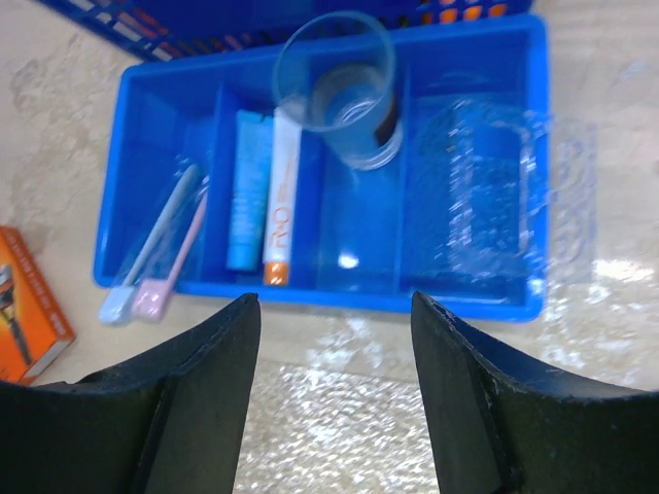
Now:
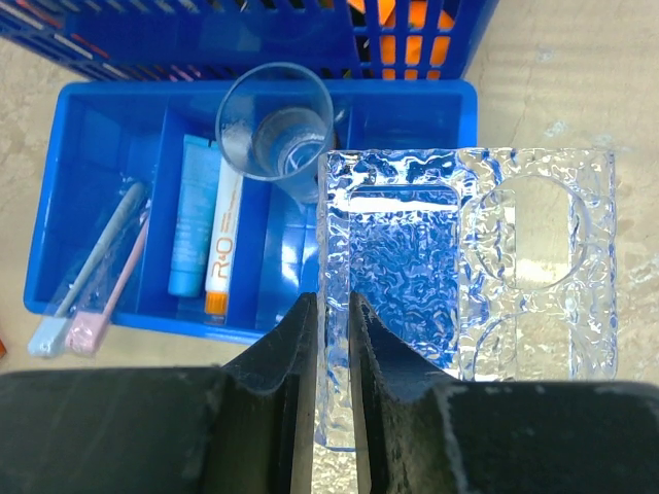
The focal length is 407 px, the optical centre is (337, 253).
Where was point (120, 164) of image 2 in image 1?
[177, 147]
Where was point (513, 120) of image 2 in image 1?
[581, 66]
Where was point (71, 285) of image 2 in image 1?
[136, 258]
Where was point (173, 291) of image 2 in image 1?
[231, 266]
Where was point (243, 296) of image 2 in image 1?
[303, 265]
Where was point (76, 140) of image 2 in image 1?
[137, 122]
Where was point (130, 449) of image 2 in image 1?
on the gripper
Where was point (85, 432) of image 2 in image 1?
on the gripper
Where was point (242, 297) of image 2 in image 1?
[302, 266]
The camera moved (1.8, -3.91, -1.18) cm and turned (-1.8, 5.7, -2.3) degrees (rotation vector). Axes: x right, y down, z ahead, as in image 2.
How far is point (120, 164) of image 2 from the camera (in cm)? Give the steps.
Match in image 1: (177, 147)
Lens distortion: small
Corrected for the turn = (177, 147) rotated by (1.8, -5.7, 2.3) degrees = (131, 120)
Disparity in y = 120 − 164 = -44 px
Pixels from centre = 120 − 253 = -133 px
Depth = (focal length × move down − pixels from centre × move ahead) / disparity = (407 × (-3.91) − (-133) × (-1.18)) / (-44) = (-1591.37 − 156.94) / (-44) = -1748.31 / (-44) = 39.7 cm
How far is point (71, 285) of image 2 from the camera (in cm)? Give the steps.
Match in image 1: (136, 258)
Lens distortion: small
Corrected for the turn = (136, 258) rotated by (1.8, -5.7, 2.3) degrees = (83, 236)
Disparity in y = 236 − 285 = -49 px
Pixels from centre = 236 − 253 = -17 px
Depth = (focal length × move down − pixels from centre × move ahead) / disparity = (407 × (-3.91) − (-17) × (-1.18)) / (-49) = (-1591.37 − 20.06) / (-49) = -1611.43 / (-49) = 32.9 cm
